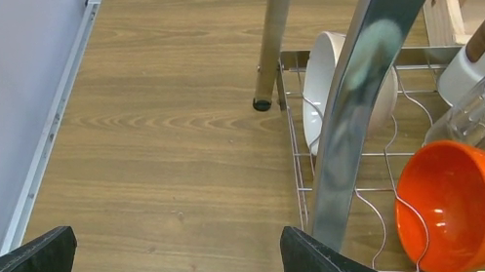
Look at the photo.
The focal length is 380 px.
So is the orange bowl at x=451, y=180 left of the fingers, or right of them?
right
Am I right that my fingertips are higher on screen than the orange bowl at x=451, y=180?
no
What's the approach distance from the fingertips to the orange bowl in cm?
approx. 13.4 centimetres
